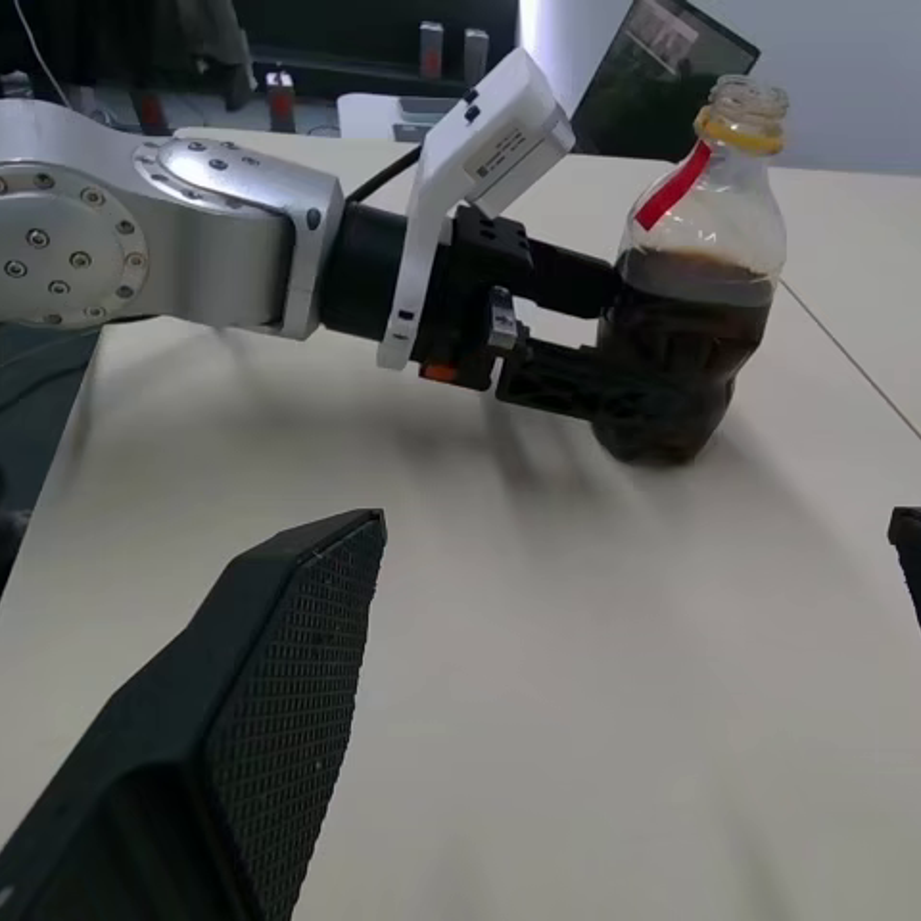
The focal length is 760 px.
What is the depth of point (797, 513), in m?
0.35
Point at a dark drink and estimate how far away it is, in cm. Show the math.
Pixel: (689, 317)
Endpoints: (599, 334), (733, 379)
Size in the image = sqrt((733 - 599)**2 + (379 - 334)**2) = 141 px
Physical size ~ 6.0 cm
Distance = focal length * physical size / size in the image = 760 * 6.0 / 141 = 32.3 cm
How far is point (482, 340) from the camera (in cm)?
28.2
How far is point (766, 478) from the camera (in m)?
0.36
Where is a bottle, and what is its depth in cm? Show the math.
Pixel: (701, 250)
Endpoints: (640, 461), (753, 80)
Size in the image = sqrt((753 - 640)**2 + (461 - 80)**2) = 397 px
Physical size ~ 16.0 cm
Distance = focal length * physical size / size in the image = 760 * 16.0 / 397 = 30.6 cm
